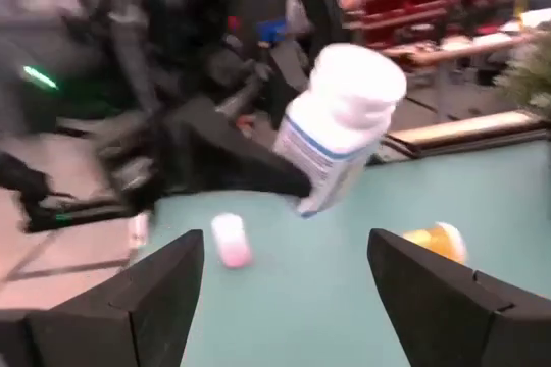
> To point the jaws dead-on at the small white-capped bottle at x=335, y=126, how much should they move horizontally and vertically in the gripper frame? Report lengths in cm.
2.8 centimetres right, 2.6 centimetres up.
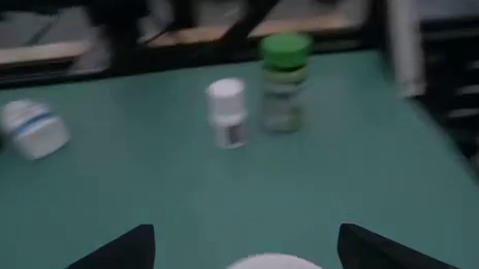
> To point the jaws dead-on at the white cap at x=227, y=88, how much should they move horizontally and vertically in the gripper frame? Report lengths in cm.
0.1 centimetres left, 3.1 centimetres up.
